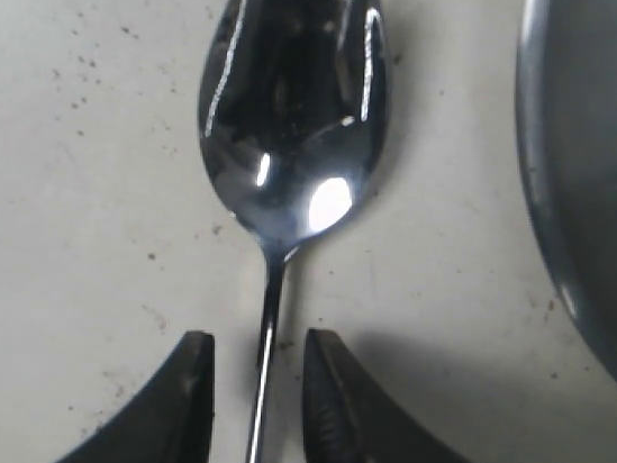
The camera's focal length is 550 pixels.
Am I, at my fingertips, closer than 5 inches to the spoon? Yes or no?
Yes
